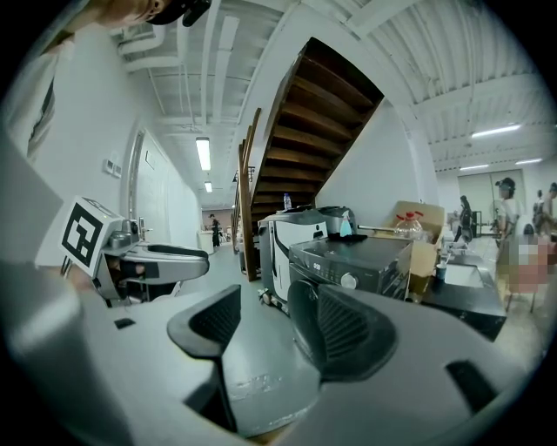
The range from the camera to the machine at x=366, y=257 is 47.1 centimeters.
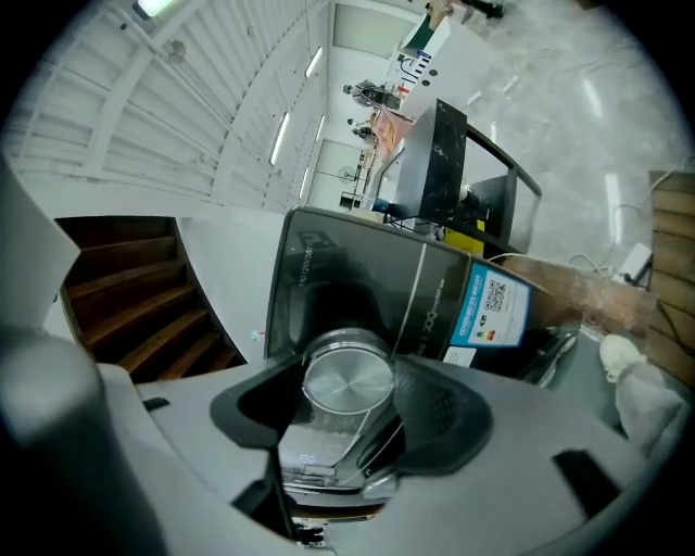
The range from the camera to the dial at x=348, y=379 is 9.3 centimeters.
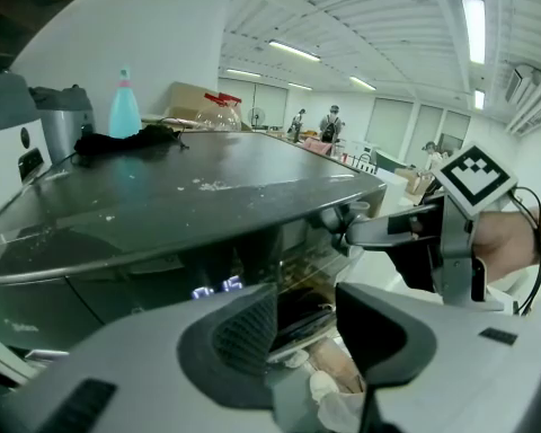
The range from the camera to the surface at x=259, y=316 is 10.2 centimeters.
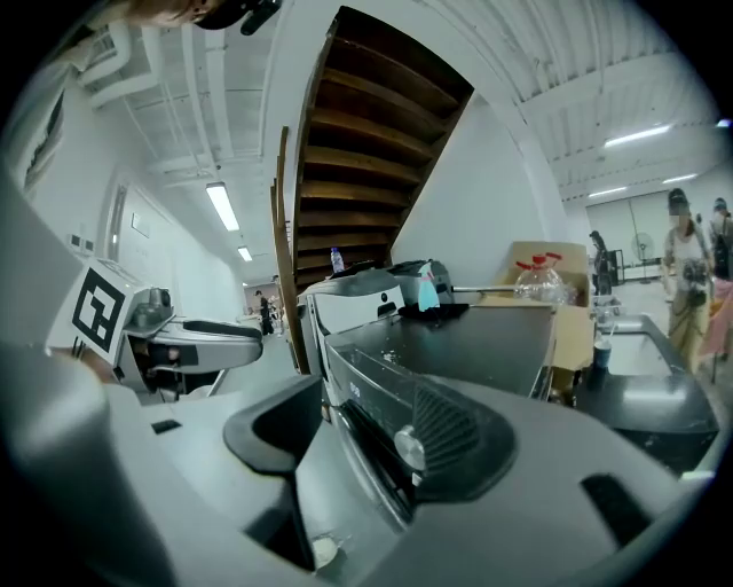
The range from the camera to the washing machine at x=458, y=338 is 37.4 centimeters.
